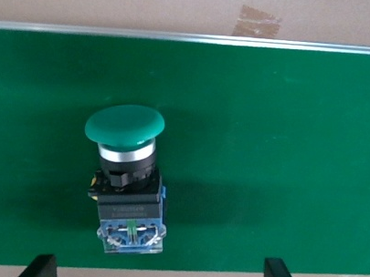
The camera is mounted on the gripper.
Quick one: depth of the dark-green conveyor belt seen at (331, 173)?
1. 12 centimetres 2. 21 centimetres
2
If I'm looking through this camera, how far away is the spot at pixel (79, 213)?
1. 37 centimetres 2. 12 centimetres 3. 21 centimetres
3
Work out how far the green-capped button seen at (126, 182) is from the camera's viewpoint.
1. 18 centimetres 2. 10 centimetres 3. 32 centimetres 4. 6 centimetres
1
How far off is the dark-green conveyor belt seen at (331, 173) from the green-capped button seen at (126, 182)?
1. 7 centimetres 2. 12 centimetres
2
Check: the spot at pixel (77, 235) nearer than 40 centimetres to camera?
1. No 2. Yes
2
